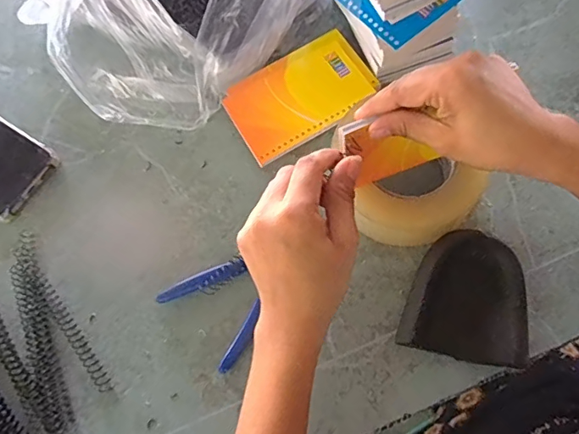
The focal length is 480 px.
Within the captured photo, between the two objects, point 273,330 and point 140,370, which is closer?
point 273,330

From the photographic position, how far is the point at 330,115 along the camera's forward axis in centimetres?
45.1

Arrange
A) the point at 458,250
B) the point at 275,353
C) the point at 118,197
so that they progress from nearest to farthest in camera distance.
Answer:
the point at 275,353 < the point at 458,250 < the point at 118,197

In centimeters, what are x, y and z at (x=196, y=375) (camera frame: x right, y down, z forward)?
(-7.7, 13.3, 41.0)

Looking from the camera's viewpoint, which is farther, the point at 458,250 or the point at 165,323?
the point at 165,323

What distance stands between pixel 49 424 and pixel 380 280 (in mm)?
295

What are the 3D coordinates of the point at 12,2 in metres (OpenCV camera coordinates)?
(-0.315, -0.244, 0.578)

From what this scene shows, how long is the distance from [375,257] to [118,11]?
355mm

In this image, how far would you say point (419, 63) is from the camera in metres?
0.466

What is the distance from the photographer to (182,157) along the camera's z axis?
1.574ft

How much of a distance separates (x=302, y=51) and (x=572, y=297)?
33.9 centimetres

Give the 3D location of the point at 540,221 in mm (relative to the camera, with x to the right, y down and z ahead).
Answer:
(226, 4, 417)

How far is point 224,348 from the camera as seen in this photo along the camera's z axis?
41.6 cm

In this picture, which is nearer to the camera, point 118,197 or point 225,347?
point 225,347

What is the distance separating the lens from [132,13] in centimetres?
49.9

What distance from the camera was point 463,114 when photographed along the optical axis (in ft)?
0.909

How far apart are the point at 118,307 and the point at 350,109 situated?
0.275 meters

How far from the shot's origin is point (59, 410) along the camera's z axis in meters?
0.411

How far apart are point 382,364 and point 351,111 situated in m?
0.229

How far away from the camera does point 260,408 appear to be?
29.6 cm

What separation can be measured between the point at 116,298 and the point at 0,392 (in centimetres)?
11.5

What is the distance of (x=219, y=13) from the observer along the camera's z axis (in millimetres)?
467

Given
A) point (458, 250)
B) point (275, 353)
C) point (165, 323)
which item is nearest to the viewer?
point (275, 353)
